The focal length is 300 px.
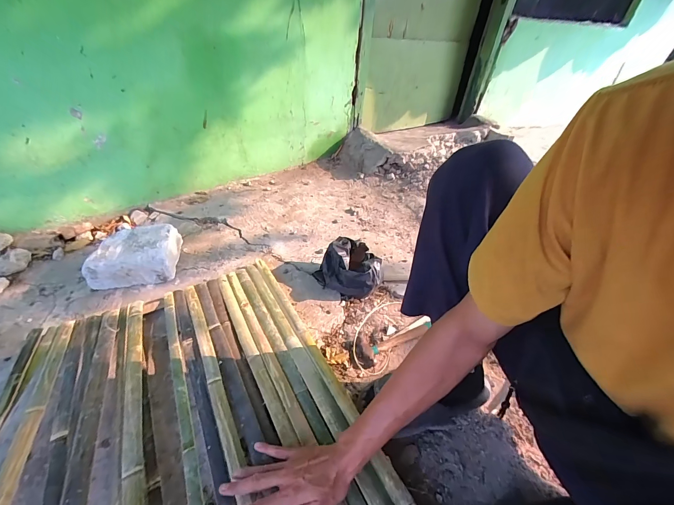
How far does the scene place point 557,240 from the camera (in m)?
0.250

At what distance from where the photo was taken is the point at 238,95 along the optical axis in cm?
117.1

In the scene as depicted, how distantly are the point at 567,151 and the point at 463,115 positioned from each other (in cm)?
215.7

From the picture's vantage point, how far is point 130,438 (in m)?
0.528

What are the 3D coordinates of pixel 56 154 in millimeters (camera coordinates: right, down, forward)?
(-954, -333, 990)

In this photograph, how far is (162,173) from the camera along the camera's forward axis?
1195 mm

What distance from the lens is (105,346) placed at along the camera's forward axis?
0.677 meters

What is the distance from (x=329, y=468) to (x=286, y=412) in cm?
15.2

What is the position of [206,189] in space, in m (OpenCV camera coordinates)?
(-0.585, -0.282, 1.315)

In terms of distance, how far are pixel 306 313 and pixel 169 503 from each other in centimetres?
45.1

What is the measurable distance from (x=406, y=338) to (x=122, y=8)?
128.3 centimetres

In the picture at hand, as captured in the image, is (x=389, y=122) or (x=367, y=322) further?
(x=389, y=122)

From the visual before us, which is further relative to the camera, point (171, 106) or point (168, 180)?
point (168, 180)

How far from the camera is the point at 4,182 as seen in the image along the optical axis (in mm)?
954

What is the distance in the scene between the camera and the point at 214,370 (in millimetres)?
642

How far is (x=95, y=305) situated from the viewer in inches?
33.58

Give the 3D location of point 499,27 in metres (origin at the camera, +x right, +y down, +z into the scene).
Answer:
(0.967, -1.342, 1.786)

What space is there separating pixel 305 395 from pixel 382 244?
0.633 meters

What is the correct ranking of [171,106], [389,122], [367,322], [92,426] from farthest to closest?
[389,122]
[171,106]
[367,322]
[92,426]

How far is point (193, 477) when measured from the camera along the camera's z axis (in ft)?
1.607

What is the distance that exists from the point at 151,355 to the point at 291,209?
28.85 inches

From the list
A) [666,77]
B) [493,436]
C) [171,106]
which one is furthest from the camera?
[171,106]

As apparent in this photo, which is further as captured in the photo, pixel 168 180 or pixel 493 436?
pixel 168 180
